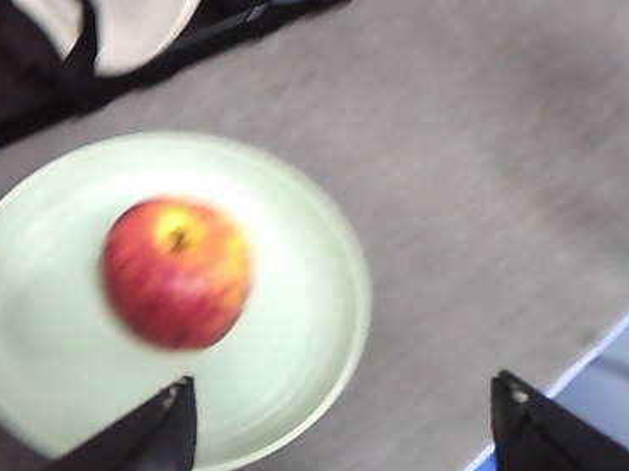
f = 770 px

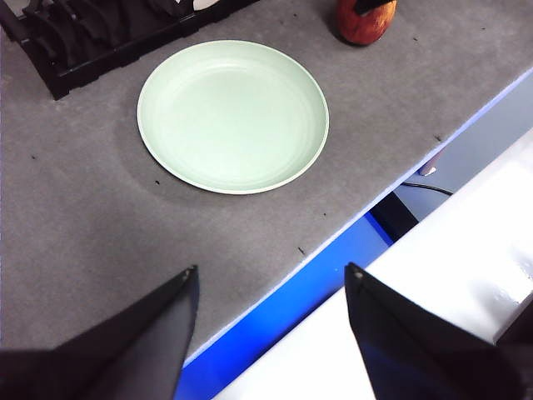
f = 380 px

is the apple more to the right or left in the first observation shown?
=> left
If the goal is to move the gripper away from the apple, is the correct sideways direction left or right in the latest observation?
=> left
